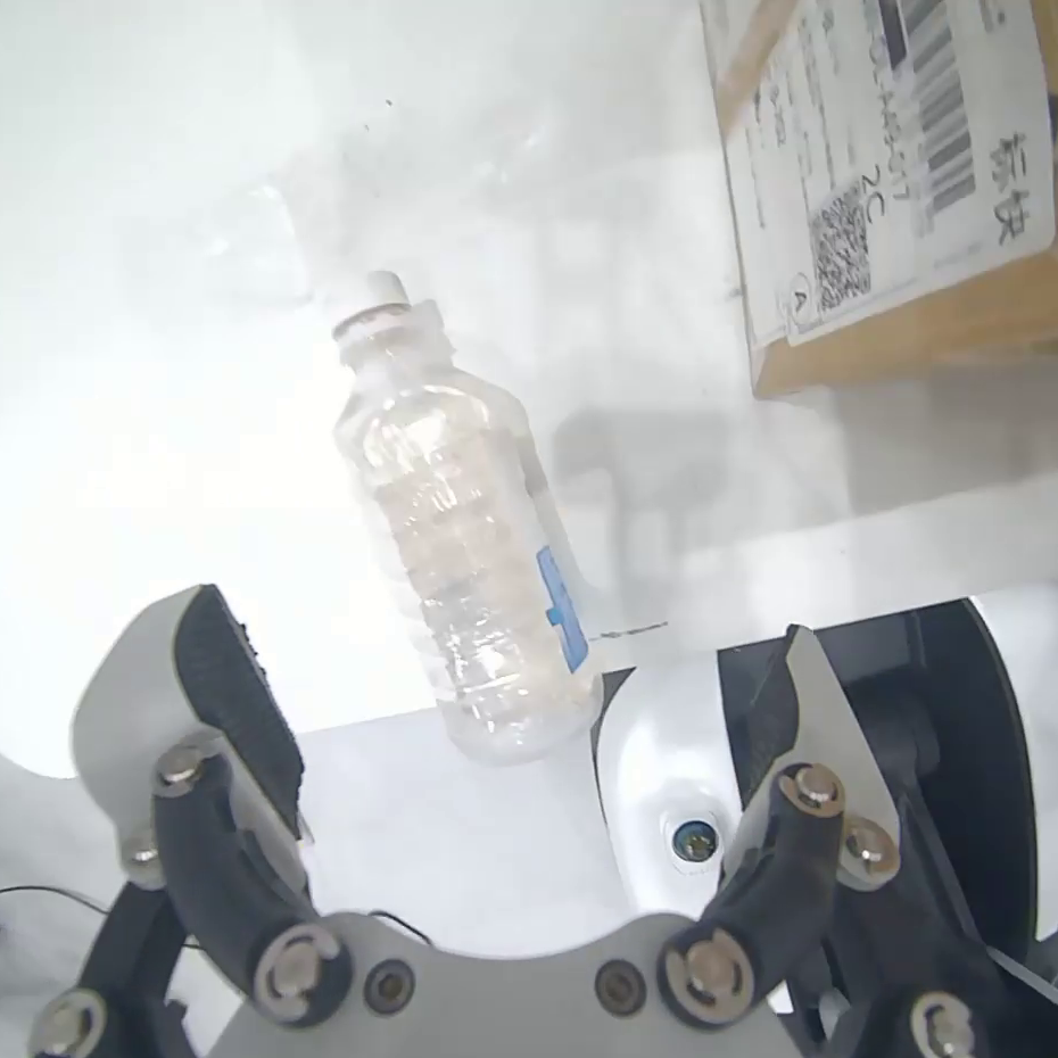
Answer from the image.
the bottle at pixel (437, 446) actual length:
17.7 centimeters
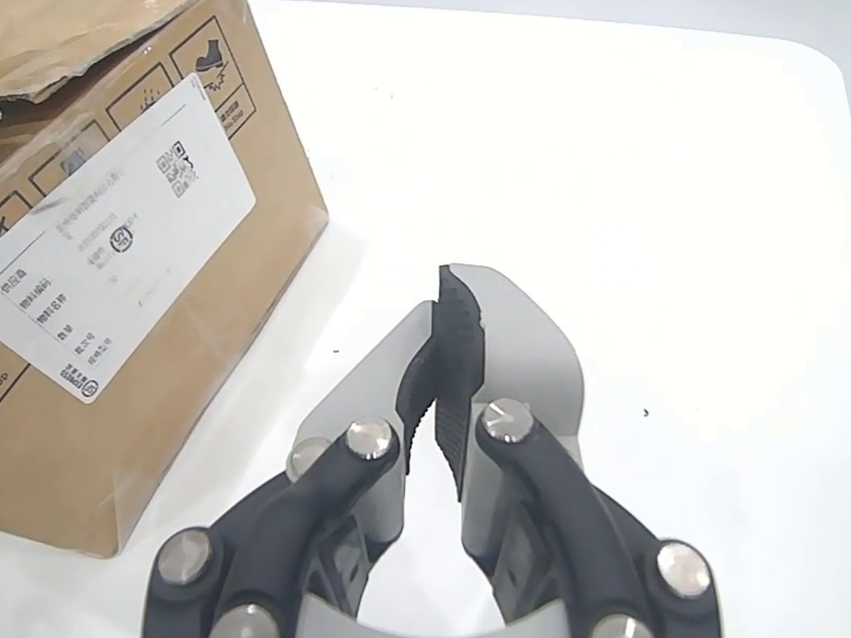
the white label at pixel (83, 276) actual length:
12.6 centimeters
